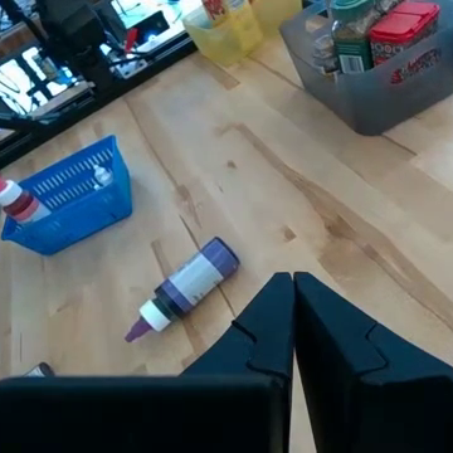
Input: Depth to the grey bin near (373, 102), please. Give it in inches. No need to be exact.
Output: 16 in.
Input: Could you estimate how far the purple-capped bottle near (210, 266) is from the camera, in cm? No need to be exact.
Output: 36 cm.
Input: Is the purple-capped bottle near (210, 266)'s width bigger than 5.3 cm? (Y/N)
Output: N.
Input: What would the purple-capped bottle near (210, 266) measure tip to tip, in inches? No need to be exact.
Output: 5 in.
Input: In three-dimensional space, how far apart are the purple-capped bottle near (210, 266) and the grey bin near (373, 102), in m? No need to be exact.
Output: 0.23 m.
